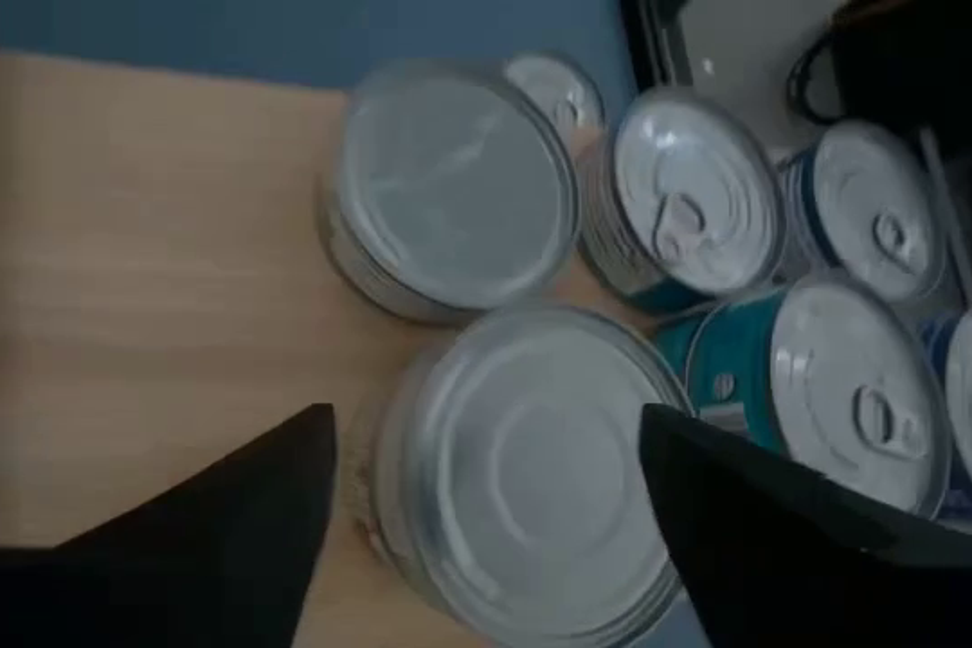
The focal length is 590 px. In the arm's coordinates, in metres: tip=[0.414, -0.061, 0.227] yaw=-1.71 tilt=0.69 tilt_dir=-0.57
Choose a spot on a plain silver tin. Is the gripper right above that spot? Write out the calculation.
Plain silver tin: pixel (526, 472)
Going straight down, the gripper lands at: (432, 436)
Error right in the image ~ 0.021 m
Error up in the image ~ -0.008 m
Image right, in the arm's axes = (cos(yaw), sin(yaw)) = (cos(-1.71), sin(-1.71)) = (-0.139, -0.990)
Image up, in the arm's axes = (-sin(yaw), cos(yaw)) = (0.990, -0.139)
Move = error right * image right + error up * image up = 0.021 * (-0.139, -0.990) + (-0.008) * (0.990, -0.139) = (-0.011, -0.020) m
Goal = tip + move = (0.414, -0.061) + (-0.011, -0.020) = (0.403, -0.081) m
Distance to move = sqrt((-0.011)**2 + (-0.020)**2) = 0.023 m
Lined up (within 0.02 m)? 0.023 >= 0.02, so no
